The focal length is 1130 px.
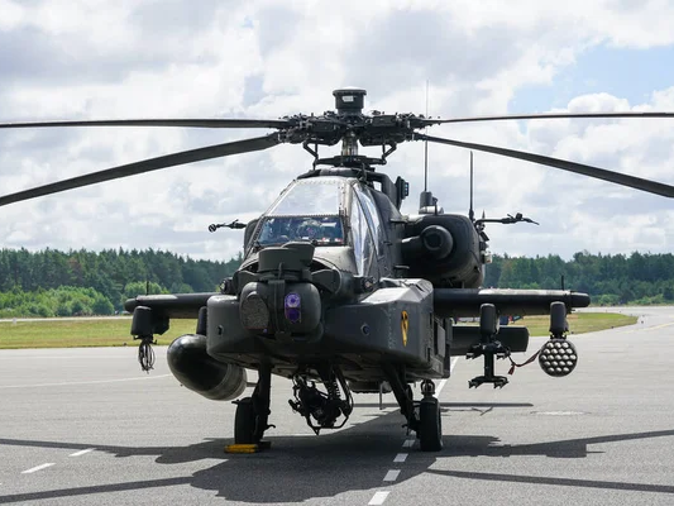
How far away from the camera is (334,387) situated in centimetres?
1245

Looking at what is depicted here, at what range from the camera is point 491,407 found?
1969 centimetres

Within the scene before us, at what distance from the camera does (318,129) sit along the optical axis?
14.5 meters

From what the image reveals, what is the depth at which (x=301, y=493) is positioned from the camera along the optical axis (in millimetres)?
10059

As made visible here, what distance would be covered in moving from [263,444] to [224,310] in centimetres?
224

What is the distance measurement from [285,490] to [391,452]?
3.27 meters

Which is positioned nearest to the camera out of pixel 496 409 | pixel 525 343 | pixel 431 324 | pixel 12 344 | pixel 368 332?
pixel 368 332

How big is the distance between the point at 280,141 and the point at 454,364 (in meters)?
20.5

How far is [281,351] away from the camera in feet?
38.4

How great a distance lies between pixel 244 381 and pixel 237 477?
4.74 m

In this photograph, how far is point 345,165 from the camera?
49.8 feet

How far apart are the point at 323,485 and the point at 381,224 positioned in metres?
4.49

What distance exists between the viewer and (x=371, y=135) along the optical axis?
15035mm

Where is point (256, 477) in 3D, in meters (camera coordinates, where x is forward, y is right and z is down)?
(11.15, -0.80, 2.21)

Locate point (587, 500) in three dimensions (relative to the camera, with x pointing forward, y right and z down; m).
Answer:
(9.67, 2.15, 2.12)

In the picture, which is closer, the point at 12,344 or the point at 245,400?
the point at 245,400

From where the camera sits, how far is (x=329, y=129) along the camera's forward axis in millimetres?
14549

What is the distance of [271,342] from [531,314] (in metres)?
5.10

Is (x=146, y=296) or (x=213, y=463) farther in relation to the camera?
(x=146, y=296)

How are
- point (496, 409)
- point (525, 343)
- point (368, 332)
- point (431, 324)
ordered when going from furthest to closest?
point (496, 409), point (525, 343), point (431, 324), point (368, 332)

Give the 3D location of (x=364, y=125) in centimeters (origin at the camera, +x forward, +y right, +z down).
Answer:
(1464, 36, -165)

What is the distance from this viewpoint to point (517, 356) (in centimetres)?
3902

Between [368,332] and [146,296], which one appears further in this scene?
[146,296]
